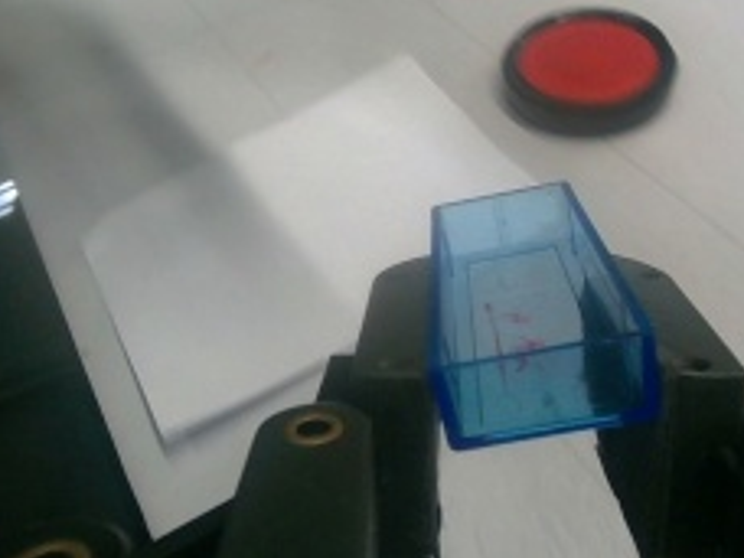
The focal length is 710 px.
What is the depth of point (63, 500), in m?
0.233
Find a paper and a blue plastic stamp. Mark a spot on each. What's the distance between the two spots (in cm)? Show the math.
Paper: pixel (239, 256), depth ≈ 25.0 cm
Blue plastic stamp: pixel (504, 367), depth ≈ 7.6 cm
Offset in the image plane ≈ 8.2 cm
Depth offset = 25.0 − 7.6 = 17.4 cm
Distance = √(offset in the image plane² + depth offset²) = √(8.2² + 17.4²) = 19.2 cm
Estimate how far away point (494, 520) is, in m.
0.189
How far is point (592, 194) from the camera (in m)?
0.255
